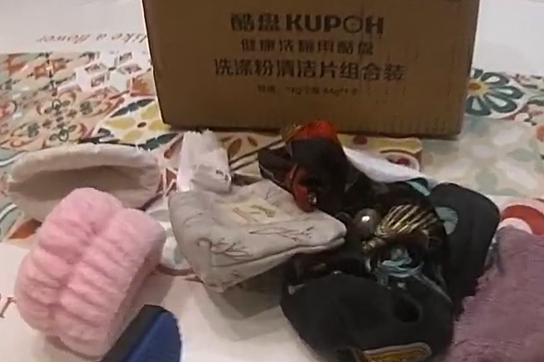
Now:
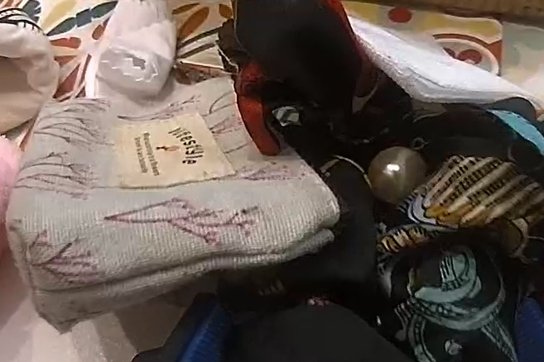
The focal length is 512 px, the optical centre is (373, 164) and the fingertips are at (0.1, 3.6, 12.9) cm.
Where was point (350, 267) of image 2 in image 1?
[352, 255]
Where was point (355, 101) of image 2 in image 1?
[346, 186]
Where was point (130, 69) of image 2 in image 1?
[216, 176]
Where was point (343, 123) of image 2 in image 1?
[339, 198]
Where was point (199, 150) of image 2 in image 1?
[272, 212]
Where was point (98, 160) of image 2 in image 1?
[222, 217]
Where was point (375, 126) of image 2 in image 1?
[355, 200]
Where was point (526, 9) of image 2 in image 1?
[435, 130]
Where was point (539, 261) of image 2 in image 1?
[436, 249]
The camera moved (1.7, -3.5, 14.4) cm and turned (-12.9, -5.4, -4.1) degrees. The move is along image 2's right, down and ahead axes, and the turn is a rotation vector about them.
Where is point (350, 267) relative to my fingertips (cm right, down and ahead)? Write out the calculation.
Match in image 1: (352, 255)
Lens distortion: small
With the camera's turn undone = (352, 255) rotated by (12.9, 5.4, 4.1) degrees = (398, 139)
Parallax in y = 139 − 267 = -128 px
Pixels from centre = 139 − 164 = -25 px
Depth = (focal length × move down − pixels from centre × move ahead) / parallax = (512 × (-3.5) − (-25) × 14.4) / (-128) = (-1792 − (-360)) / (-128) = -1432 / (-128) = 11.2 cm
Right of the camera = (x − centre x) × depth / focal length = (350 − 373) × 11.2 / 512 = -0.5 cm
Down from the camera = (y − centre y) × depth / focal length = (267 − 164) × 11.2 / 512 = 2.3 cm
From the fingertips = (right, down, depth) − fingertips = (-0.5, 2.3, 11.2) − (0.1, 3.6, 12.9) = (-0.6, -1.3, -1.7) cm
If I closed now, would that point be between the fingertips? maybe
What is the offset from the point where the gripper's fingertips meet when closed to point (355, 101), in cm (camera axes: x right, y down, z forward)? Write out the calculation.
Match in image 1: (346, 186)
Lens distortion: small
With the camera's turn undone = (346, 186) rotated by (12.9, 5.4, 4.1) degrees = (397, 69)
Parallax in x = 397 − 355 = 42 px
Pixels from centre = 397 − 373 = 24 px
Depth = (focal length × move right − pixels from centre × move ahead) / parallax = (512 × 1.7 − 24 × 14.4) / 42 = (870.4 − 345.6) / 42 = 524.8 / 42 = 12.5 cm
Right of the camera = (x − centre x) × depth / focal length = (355 − 373) × 12.5 / 512 = -0.4 cm
Down from the camera = (y − centre y) × depth / focal length = (101 − 164) × 12.5 / 512 = -1.5 cm
From the fingertips = (right, down, depth) − fingertips = (-0.4, -1.5, 12.5) − (0.1, 3.6, 12.9) = (-0.5, -5.1, -0.4) cm
If I closed now, would that point be between the fingertips? no
